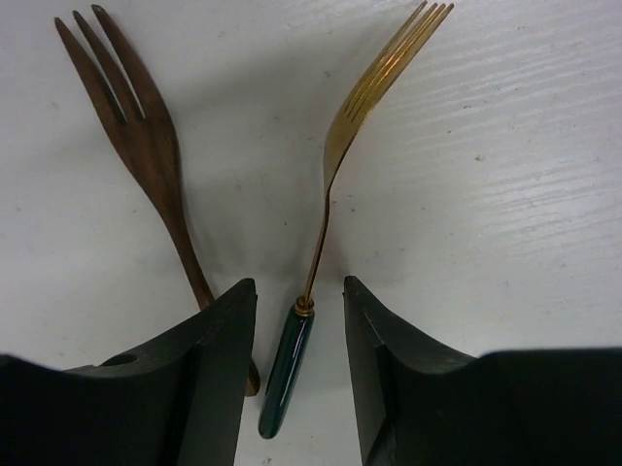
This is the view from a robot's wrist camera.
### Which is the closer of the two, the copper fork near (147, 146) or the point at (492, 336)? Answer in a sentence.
Out of the copper fork near (147, 146) and the point at (492, 336), closest to the camera is the copper fork near (147, 146).

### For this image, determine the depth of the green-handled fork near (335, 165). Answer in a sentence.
The green-handled fork near (335, 165) sits 130 mm from the camera.

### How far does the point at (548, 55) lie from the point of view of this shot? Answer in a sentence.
Relative to the camera, the point at (548, 55) sits at a depth of 110 mm.

